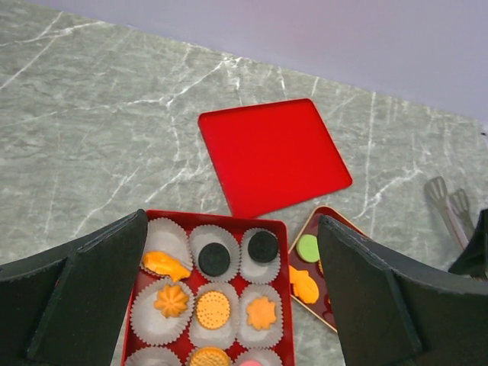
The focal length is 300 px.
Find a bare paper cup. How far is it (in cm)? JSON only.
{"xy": [155, 329], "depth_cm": 36.9}
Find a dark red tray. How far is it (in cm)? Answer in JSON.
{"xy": [188, 220], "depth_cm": 41.3}
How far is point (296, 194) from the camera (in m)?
0.521
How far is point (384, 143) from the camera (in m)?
0.639
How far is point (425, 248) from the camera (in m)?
0.562
